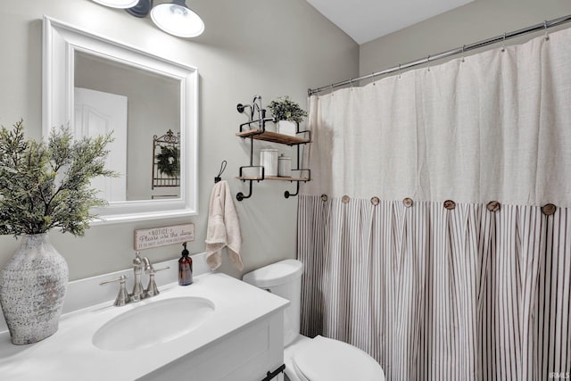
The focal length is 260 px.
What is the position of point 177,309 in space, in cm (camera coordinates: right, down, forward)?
(-43, 47, 104)

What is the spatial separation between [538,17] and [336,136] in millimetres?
1385

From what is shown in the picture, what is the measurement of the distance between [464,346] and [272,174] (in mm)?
1287

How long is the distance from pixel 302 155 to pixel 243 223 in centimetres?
68

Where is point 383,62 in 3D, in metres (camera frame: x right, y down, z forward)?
(0.83, -1.09, 2.22)

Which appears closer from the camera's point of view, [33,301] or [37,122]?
[33,301]

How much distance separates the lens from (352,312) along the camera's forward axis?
1.69m

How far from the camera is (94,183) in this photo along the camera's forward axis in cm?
96

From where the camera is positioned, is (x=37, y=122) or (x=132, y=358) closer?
(x=132, y=358)

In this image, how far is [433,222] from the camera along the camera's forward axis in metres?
1.39

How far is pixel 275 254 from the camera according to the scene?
65.8 inches

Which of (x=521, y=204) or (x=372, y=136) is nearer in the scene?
(x=521, y=204)

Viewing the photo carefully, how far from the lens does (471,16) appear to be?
181 cm

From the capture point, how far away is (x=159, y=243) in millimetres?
1114

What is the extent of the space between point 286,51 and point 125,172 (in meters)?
1.24

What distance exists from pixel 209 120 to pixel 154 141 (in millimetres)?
287

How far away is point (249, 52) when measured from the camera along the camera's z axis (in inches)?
57.9

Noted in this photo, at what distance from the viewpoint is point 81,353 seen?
0.70m

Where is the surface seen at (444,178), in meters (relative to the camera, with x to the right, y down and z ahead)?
(0.81, -0.06, 1.35)

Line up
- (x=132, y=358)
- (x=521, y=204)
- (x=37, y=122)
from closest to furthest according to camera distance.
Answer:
(x=132, y=358), (x=37, y=122), (x=521, y=204)

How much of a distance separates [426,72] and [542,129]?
58 centimetres

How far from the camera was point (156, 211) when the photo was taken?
112 centimetres

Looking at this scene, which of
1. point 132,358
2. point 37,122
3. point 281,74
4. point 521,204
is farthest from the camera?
point 281,74
